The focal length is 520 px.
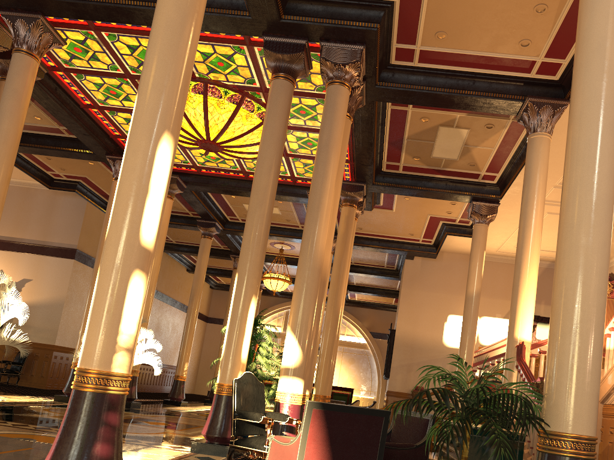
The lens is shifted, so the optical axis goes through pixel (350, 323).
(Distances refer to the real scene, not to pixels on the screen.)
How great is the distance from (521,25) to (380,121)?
329 centimetres

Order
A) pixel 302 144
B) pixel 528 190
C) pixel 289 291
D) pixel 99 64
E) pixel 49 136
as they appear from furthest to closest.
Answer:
pixel 289 291, pixel 49 136, pixel 302 144, pixel 99 64, pixel 528 190

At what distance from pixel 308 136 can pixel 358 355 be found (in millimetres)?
18863

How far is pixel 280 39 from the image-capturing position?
7436mm

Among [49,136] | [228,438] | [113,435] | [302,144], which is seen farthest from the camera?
[49,136]

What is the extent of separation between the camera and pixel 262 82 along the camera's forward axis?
9108 mm

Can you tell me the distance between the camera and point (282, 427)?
6.75 meters

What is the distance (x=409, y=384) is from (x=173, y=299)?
41.1 feet

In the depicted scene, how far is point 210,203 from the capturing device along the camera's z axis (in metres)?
15.7

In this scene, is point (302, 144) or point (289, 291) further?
point (289, 291)

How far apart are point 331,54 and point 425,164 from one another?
14.8 ft

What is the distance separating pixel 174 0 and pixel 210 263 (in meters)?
20.9

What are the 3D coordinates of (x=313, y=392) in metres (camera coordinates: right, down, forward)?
(-0.74, 1.57, 11.68)

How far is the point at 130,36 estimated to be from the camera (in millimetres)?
8364

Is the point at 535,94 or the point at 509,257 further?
the point at 509,257

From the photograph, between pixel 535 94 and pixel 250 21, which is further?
pixel 535 94

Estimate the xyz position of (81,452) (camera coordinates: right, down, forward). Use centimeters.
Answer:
(-172, 85, 339)

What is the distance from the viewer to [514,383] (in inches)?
141

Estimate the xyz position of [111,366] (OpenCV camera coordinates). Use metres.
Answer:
(-1.61, 0.30, 3.54)

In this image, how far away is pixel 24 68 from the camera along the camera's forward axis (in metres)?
7.73

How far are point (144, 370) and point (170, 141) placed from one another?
1996 centimetres

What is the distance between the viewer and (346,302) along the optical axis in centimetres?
2856

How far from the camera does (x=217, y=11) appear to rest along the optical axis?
7188 millimetres
